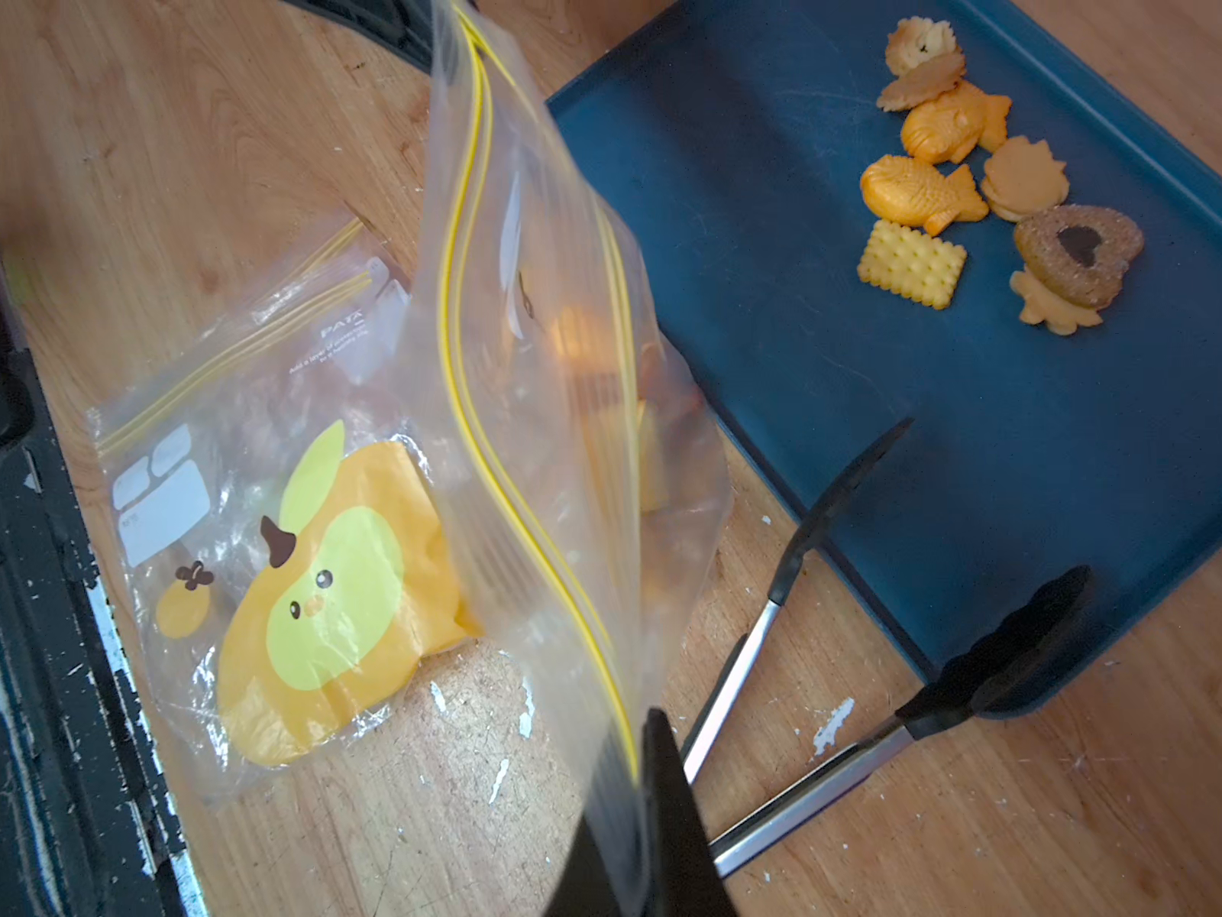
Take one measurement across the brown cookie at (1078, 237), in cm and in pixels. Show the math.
True span ≈ 4.5 cm
Edge pixels: (1052, 290), (1095, 206)
Span in the image = sqrt((1095 - 1052)^2 + (290 - 206)^2) = 94 px
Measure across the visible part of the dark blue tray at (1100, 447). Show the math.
True span ≈ 27.2 cm
Edge pixels: (742, 447), (1137, 110)
Span in the image = sqrt((1137 - 742)^2 + (447 - 110)^2) = 519 px
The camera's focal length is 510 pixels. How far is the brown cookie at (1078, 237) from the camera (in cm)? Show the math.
Distance = focal length * true span / span in the image = 510 * 4.5 / 94 = 24.4 cm
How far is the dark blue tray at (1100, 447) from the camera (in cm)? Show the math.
Distance = focal length * true span / span in the image = 510 * 27.2 / 519 = 26.7 cm
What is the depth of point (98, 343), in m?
0.31
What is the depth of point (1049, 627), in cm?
22.0
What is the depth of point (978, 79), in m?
0.29
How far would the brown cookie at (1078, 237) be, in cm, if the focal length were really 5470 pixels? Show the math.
Distance = focal length * true span / span in the image = 5470 * 4.5 / 94 = 261.9 cm
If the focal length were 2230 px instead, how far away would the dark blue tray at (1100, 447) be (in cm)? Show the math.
Distance = focal length * true span / span in the image = 2230 * 27.2 / 519 = 116.9 cm
